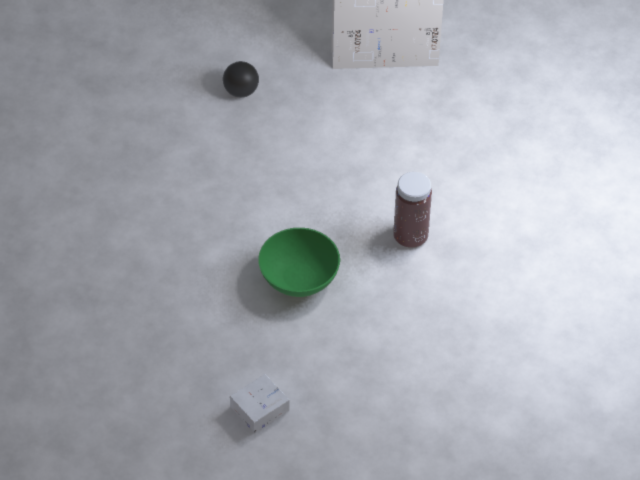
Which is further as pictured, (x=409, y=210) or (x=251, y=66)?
(x=251, y=66)

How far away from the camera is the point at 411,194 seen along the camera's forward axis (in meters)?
3.634

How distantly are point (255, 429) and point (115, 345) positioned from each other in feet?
0.962

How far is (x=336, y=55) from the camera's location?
397.7cm

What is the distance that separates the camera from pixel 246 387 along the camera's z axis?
3.517m

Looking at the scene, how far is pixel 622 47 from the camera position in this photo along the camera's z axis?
4048 millimetres

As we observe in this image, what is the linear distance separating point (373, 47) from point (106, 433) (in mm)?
929

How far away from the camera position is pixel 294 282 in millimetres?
3688

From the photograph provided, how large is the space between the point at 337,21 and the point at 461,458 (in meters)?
0.886

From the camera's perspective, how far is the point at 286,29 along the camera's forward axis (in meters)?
4.069

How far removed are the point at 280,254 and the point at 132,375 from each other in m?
0.344

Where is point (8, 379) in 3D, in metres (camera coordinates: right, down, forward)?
(-0.514, 0.230, 3.561)

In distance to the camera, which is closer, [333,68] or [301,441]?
[301,441]

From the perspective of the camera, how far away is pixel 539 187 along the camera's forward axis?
383.1cm

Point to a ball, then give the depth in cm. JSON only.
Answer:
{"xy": [240, 79], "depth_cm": 390.8}

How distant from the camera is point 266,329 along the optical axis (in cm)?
363.0

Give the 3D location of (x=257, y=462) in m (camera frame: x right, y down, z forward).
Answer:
(-0.100, 0.357, 3.464)

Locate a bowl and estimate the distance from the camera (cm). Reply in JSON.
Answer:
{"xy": [299, 261], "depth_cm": 371.5}

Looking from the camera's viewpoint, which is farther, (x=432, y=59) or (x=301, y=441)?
(x=432, y=59)
